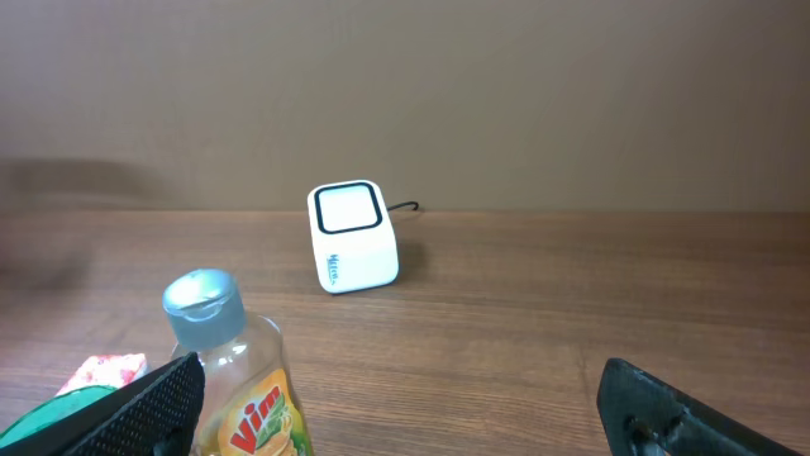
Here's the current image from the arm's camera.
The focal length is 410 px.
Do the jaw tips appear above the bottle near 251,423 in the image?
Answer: yes
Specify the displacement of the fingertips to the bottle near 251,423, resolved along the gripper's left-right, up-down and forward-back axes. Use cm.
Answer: 7.0 to the left; 9.1 down; 6.3 forward
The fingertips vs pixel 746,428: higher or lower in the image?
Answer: higher
